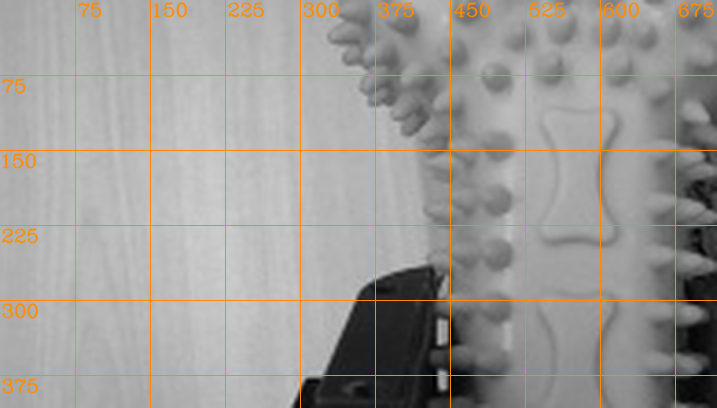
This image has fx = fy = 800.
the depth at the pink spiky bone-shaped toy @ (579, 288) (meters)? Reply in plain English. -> 0.072 m, roughly.
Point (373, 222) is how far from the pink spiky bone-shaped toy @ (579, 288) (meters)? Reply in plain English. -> It comes to 0.226 m.
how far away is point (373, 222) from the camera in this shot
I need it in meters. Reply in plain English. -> Around 0.298 m.
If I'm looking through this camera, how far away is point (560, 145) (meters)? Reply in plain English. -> That's 0.075 m.
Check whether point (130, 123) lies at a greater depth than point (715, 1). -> Yep.
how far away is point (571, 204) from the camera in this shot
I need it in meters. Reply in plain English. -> About 0.074 m from the camera.
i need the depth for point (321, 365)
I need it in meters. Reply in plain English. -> I'd estimate 0.287 m.
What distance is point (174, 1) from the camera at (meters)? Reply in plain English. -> It's 0.343 m away.
